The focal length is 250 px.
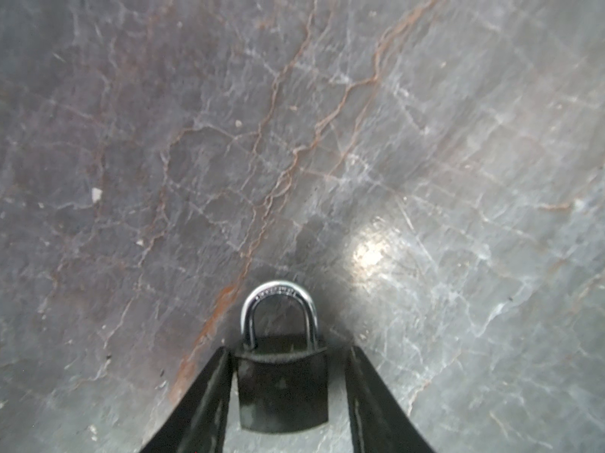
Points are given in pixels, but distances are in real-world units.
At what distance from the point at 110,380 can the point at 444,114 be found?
0.498 feet

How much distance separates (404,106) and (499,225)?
0.170 feet

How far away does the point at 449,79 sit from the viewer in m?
0.083

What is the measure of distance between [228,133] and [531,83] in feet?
0.324

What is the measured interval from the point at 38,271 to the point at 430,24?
0.506 ft

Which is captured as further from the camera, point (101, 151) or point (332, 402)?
point (332, 402)

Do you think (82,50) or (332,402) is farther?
(332,402)

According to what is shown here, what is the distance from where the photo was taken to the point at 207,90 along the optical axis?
78 millimetres

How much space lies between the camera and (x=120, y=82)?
76mm

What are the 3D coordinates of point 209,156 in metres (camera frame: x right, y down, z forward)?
(-0.031, -0.022, 0.082)

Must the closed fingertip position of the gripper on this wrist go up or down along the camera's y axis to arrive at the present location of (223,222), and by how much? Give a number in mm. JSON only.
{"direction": "up", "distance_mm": 49}

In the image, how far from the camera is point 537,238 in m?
0.096

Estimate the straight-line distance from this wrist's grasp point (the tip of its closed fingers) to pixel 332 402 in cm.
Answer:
2.7

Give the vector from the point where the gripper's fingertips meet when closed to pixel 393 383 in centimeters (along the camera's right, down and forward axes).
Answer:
(4.2, 0.9, 0.8)

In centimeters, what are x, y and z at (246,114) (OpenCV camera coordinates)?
(-1.8, -3.4, 8.1)

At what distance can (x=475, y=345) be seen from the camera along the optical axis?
102 millimetres

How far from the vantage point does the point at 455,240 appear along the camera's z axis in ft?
0.307

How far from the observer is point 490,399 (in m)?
0.108

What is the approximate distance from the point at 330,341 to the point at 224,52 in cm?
10.1

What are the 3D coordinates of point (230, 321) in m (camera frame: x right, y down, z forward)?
(-0.027, 0.033, 0.094)

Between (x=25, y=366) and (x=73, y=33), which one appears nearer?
(x=73, y=33)

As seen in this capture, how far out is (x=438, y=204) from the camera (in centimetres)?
9.1

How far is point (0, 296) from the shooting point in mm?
86

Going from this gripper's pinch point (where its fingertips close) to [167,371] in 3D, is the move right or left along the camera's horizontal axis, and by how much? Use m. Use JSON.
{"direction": "left", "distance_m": 0.046}
